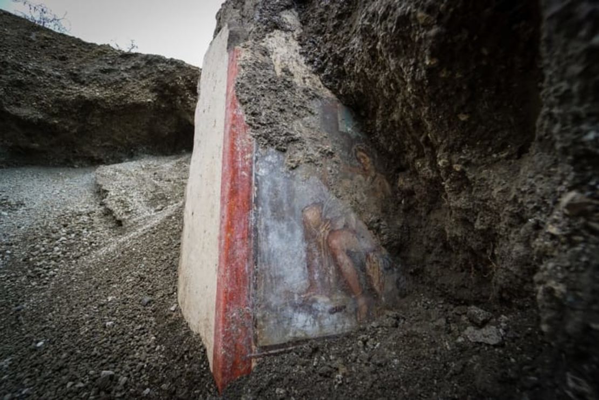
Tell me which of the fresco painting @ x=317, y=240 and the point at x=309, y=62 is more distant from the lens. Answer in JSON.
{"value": "point at x=309, y=62"}
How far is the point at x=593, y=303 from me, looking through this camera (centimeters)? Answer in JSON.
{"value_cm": 46.3}
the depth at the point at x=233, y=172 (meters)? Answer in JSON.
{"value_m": 0.878}
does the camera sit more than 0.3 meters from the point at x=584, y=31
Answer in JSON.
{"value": true}
